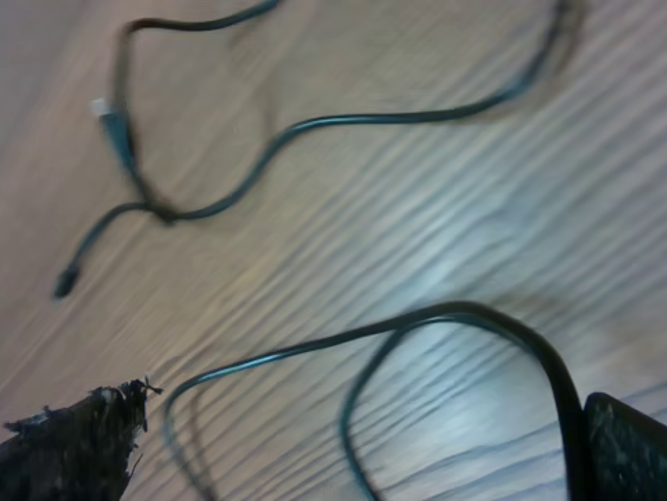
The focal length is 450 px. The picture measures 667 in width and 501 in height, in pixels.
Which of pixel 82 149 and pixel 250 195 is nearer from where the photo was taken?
pixel 250 195

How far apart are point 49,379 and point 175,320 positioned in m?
0.157

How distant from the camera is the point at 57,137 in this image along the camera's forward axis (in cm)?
36.2

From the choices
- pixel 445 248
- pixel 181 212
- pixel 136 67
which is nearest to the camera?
pixel 445 248

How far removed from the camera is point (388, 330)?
21.6cm

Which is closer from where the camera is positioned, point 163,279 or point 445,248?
point 445,248

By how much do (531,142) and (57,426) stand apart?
0.595 ft

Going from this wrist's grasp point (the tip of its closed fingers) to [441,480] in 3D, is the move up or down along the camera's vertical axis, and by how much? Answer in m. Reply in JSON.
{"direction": "down", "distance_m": 0.071}

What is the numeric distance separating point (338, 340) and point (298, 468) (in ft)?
0.249

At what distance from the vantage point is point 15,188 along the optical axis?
0.394 meters

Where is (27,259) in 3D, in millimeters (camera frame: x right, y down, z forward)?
(-252, 7, 386)

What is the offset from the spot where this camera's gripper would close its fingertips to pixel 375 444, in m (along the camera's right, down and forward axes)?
(0.015, 0.061, 0.126)

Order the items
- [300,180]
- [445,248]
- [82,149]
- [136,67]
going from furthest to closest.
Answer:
[82,149] → [136,67] → [300,180] → [445,248]

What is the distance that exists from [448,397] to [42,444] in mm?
166

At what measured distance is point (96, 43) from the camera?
1.103 feet

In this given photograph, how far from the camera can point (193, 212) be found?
28.5 centimetres

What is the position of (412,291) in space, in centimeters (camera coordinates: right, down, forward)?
(3.7, 1.9, 21.0)

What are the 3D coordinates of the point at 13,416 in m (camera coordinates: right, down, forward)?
(-0.271, 0.141, 0.398)

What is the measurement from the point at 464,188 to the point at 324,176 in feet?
0.244

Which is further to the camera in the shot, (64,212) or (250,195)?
(64,212)

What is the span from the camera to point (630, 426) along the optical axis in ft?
0.247

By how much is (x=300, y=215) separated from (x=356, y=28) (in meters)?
0.098

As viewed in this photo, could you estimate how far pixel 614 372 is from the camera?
0.546 ft

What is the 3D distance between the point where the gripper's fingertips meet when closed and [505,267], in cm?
11.8

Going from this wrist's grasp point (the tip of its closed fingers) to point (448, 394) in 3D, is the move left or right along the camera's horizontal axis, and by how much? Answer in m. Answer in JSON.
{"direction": "right", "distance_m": 0.046}

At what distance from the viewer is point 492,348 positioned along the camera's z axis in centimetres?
19.1

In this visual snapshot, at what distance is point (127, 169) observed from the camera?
1.044 ft
